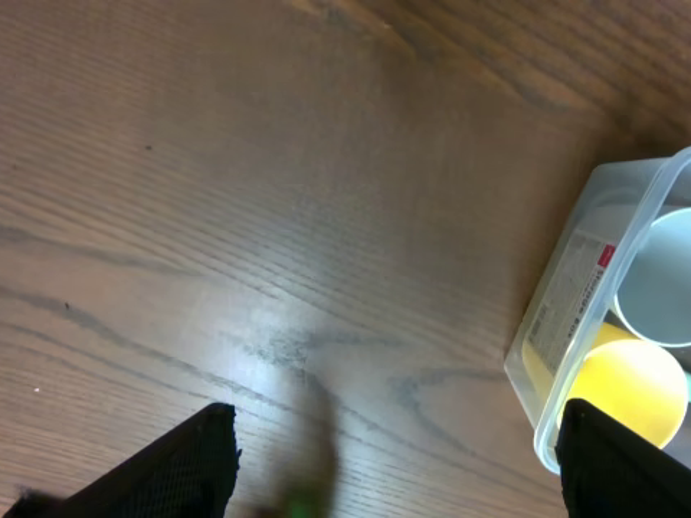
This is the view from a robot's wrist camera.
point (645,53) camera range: 285 millimetres
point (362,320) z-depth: 328 millimetres
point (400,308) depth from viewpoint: 326 millimetres
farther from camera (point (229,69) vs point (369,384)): point (369,384)
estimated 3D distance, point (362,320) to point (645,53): 258 millimetres
